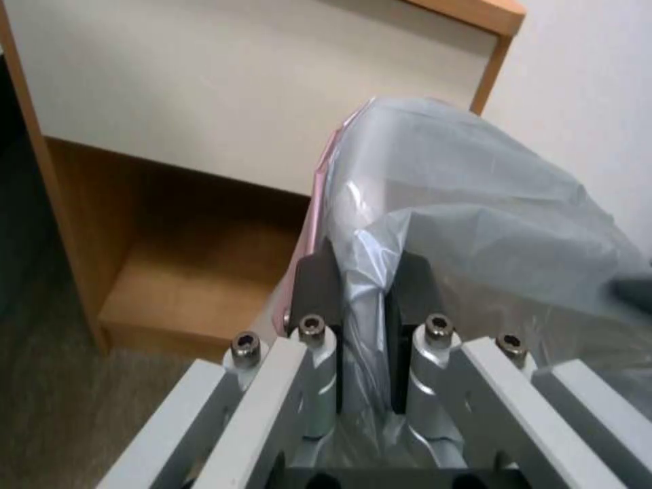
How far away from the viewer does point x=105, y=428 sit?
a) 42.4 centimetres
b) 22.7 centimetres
a
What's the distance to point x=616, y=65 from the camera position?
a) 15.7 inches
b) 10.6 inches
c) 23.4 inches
c
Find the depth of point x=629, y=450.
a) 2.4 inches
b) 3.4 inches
a
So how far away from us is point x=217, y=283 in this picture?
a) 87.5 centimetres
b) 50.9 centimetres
b
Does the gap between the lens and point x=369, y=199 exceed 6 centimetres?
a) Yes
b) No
a
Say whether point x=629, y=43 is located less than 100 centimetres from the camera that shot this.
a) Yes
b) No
a
